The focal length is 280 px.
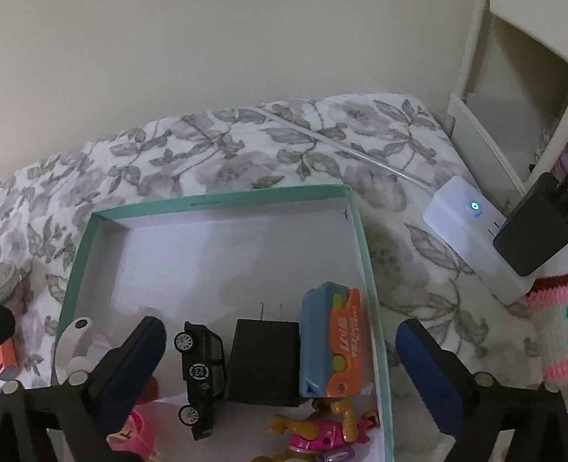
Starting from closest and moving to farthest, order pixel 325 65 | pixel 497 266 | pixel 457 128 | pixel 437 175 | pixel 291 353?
pixel 291 353
pixel 497 266
pixel 437 175
pixel 325 65
pixel 457 128

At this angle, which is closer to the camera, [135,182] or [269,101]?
[135,182]

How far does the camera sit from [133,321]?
0.621 feet

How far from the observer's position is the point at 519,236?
14.6cm

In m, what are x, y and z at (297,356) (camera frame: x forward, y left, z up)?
(0.148, -0.008, -0.071)

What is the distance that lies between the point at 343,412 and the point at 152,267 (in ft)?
0.594

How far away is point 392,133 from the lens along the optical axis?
0.967ft

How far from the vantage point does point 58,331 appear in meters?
0.155

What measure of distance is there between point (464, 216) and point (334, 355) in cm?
15.0

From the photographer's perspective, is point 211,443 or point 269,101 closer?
point 211,443

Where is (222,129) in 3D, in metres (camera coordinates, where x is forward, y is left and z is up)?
(0.313, 0.073, 0.121)

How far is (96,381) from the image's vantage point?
0.059m

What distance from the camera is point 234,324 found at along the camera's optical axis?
0.185 m

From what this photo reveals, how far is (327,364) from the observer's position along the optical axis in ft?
0.458

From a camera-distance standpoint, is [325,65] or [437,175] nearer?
[437,175]

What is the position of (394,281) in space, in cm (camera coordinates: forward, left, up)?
(19.8, -8.3, -3.8)

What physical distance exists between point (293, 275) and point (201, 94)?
11.10 inches

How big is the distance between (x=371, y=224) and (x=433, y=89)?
0.943 ft

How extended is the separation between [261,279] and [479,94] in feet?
1.499

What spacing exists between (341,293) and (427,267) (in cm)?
8.7

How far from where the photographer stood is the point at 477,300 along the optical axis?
181 mm

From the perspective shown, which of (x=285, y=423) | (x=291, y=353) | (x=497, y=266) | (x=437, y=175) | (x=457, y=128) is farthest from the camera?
(x=457, y=128)

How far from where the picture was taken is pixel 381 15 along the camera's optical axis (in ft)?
0.866
